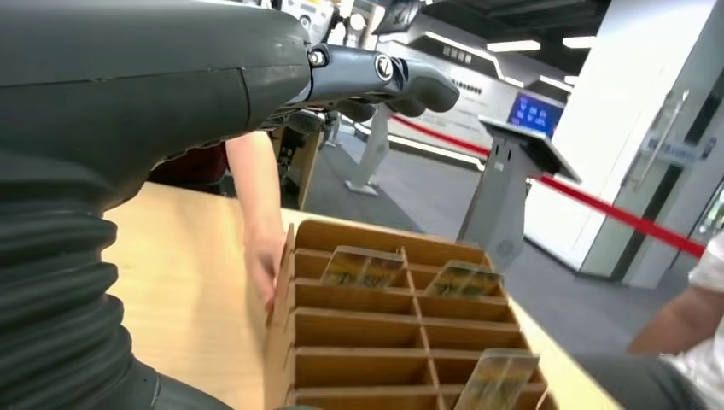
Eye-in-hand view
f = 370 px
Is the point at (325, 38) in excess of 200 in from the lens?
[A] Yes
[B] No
B

